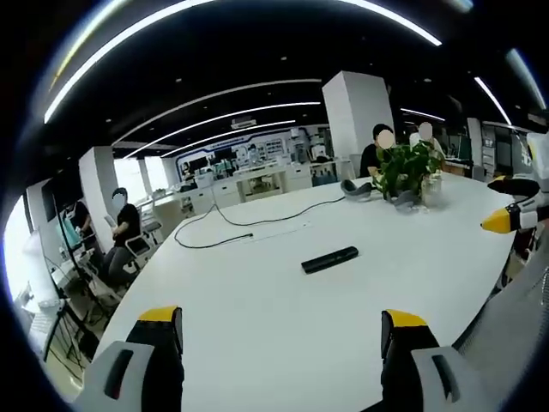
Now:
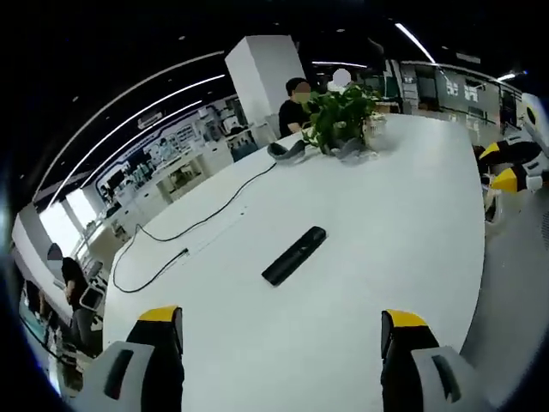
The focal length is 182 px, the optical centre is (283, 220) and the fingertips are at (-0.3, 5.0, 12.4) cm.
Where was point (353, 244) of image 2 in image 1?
[376, 265]
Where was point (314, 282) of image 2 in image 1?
[336, 280]
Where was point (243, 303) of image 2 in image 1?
[279, 277]
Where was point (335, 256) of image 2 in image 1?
[361, 268]
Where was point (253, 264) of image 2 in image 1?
[298, 257]
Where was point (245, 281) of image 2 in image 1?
[288, 265]
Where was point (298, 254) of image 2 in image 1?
[333, 259]
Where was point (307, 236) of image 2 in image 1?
[344, 251]
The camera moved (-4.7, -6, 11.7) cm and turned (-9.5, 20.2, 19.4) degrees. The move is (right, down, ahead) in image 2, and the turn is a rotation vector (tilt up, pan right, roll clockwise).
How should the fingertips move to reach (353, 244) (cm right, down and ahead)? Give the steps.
Same point in image 1: (376, 265)
Lens distortion: too large to triangulate
Estimated depth ≈ 32.1 cm
Right of the camera ≈ 13.3 cm
Down from the camera ≈ 4.5 cm
Offset = (right, down, depth) − fingertips = (13.3, 4.5, 32.1) − (-0.3, 5.0, 12.4) = (13.6, -0.5, 19.7) cm
Between the fingers? no
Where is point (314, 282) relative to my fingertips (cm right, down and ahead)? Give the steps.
Same point in image 1: (336, 280)
Lens distortion: small
Corrected for the turn = (336, 280) rotated by (9.5, -20.2, -19.4) degrees = (281, 237)
Disparity in y = 237 − 282 = -45 px
Pixels from centre = 237 − 220 = 17 px
Depth = (focal length × move down − pixels from centre × move ahead) / disparity = (182 × (-6) − 17 × 11.7) / (-45) = (-1092 − 198.9) / (-45) = -1290.9 / (-45) = 28.7 cm
Right of the camera ≈ 5.2 cm
Down from the camera ≈ 10.4 cm
Offset = (right, down, depth) − fingertips = (5.2, 10.4, 28.7) − (-0.3, 5.0, 12.4) = (5.5, 5.4, 16.3) cm
Between the fingers? no
